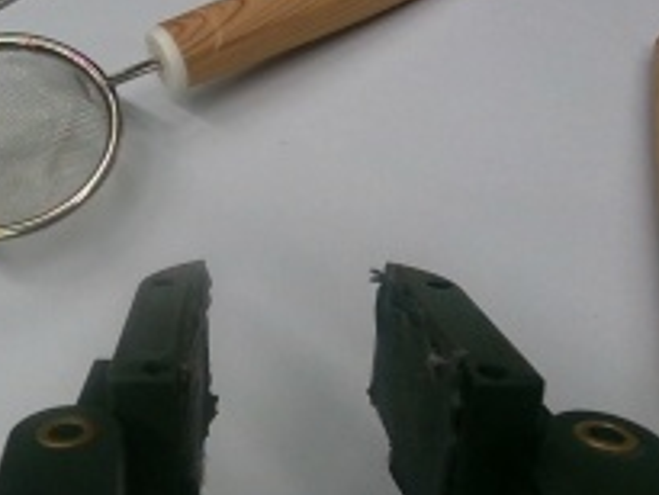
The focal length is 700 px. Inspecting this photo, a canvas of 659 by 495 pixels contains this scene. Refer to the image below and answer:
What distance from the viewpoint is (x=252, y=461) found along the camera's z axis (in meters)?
0.156

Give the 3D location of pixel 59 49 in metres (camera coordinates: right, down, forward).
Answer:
(-0.078, -0.058, 0.197)

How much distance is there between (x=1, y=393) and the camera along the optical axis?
165mm

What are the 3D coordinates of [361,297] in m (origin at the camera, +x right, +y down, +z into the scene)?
(0.007, 0.013, 0.181)

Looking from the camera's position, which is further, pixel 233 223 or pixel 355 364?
pixel 233 223

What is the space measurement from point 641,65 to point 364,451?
0.146 m

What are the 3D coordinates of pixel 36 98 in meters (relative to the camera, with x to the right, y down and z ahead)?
(-0.097, -0.050, 0.223)

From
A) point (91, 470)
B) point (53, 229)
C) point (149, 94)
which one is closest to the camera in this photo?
point (91, 470)

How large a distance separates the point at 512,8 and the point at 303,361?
14.2 centimetres

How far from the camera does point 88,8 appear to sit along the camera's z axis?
0.252 m

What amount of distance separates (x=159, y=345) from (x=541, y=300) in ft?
0.404

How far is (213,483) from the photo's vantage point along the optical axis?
153 millimetres

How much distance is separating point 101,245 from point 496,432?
5.61 inches

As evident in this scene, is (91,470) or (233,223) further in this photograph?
(233,223)

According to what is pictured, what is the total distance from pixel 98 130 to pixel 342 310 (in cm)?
9.9

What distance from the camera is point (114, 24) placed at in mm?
246

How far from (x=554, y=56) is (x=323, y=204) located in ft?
0.291

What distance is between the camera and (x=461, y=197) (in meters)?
0.199

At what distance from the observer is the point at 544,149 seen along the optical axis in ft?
0.682

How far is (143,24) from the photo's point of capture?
24.5cm

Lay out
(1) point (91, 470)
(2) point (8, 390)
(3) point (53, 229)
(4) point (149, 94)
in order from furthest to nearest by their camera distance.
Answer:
1. (4) point (149, 94)
2. (3) point (53, 229)
3. (2) point (8, 390)
4. (1) point (91, 470)

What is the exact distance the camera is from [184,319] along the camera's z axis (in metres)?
0.087

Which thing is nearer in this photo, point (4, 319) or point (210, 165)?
point (4, 319)
